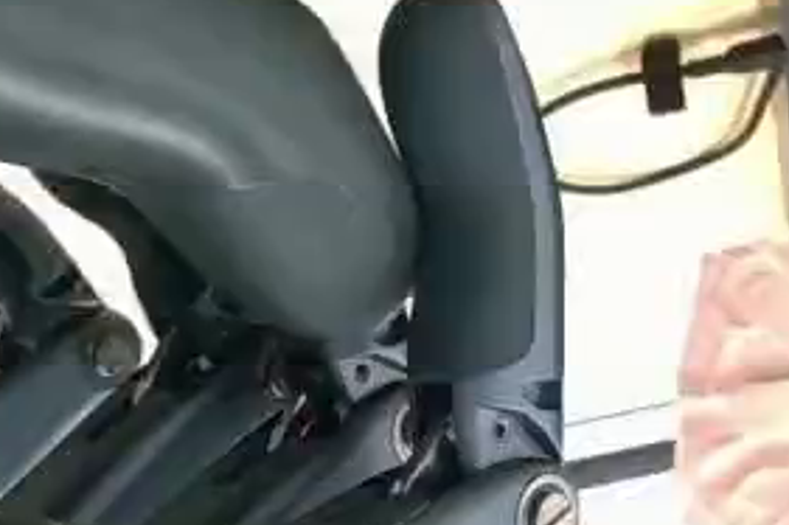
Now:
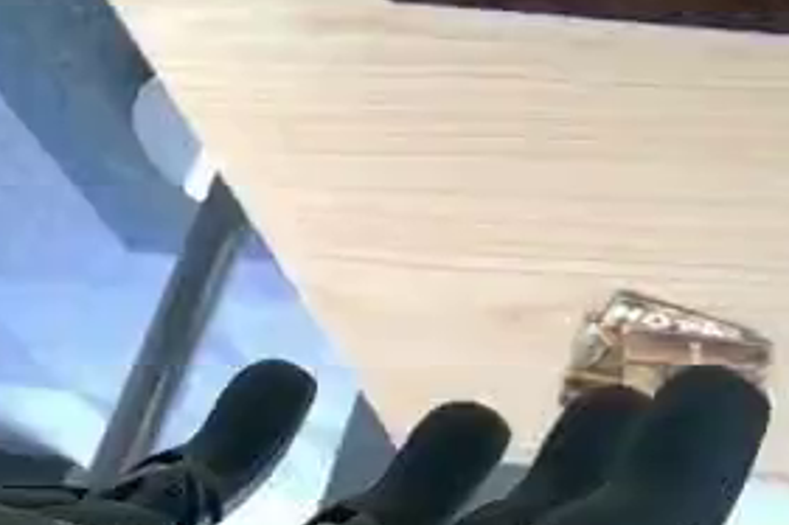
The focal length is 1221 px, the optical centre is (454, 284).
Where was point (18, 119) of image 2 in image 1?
out of view
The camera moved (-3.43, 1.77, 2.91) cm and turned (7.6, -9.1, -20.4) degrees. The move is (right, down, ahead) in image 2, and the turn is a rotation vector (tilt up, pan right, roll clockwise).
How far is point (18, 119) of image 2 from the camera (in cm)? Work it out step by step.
Match in image 1: out of view, so can't triangulate
Estimated depth ≈ 179.7 cm
